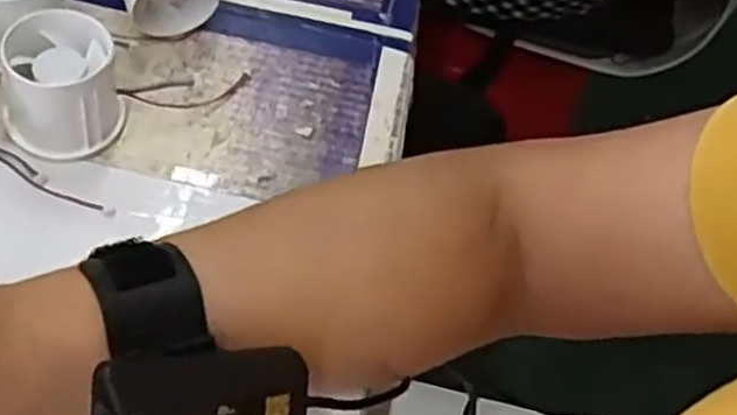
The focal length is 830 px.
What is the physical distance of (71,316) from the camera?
0.269 metres

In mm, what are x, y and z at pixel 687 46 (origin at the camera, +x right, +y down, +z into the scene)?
(321, -168, 907)

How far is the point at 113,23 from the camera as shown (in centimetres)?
44.6

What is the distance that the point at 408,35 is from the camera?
482 mm

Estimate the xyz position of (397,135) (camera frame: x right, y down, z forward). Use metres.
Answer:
(0.013, -0.038, 0.442)

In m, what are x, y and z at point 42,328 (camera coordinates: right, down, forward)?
(-0.107, 0.040, 0.263)

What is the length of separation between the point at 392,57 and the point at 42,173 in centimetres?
20.3

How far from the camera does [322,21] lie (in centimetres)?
47.9

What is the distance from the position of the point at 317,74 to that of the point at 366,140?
0.164 ft

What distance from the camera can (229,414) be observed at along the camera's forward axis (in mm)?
255

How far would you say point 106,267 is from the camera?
27.8cm

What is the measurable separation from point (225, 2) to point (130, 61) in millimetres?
72

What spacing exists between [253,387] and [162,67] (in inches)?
8.88

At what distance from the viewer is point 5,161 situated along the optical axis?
37.8cm

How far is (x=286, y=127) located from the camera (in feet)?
1.406

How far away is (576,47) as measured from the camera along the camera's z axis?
0.875 m

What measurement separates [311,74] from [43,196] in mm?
159
